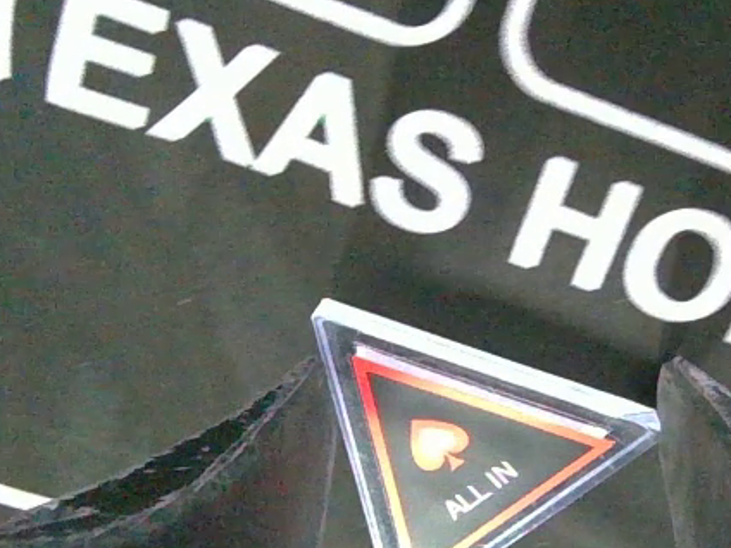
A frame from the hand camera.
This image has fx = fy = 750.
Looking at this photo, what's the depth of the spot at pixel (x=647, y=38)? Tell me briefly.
Estimated at 12.4 cm.

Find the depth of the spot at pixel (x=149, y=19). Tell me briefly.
Maybe 14.4 cm.

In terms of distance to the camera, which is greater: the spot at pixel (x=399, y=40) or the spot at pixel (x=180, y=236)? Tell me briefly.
That's the spot at pixel (x=180, y=236).

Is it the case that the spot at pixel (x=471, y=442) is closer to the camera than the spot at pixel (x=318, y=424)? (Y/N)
N

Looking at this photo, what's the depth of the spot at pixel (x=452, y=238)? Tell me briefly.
Roughly 14.3 cm.

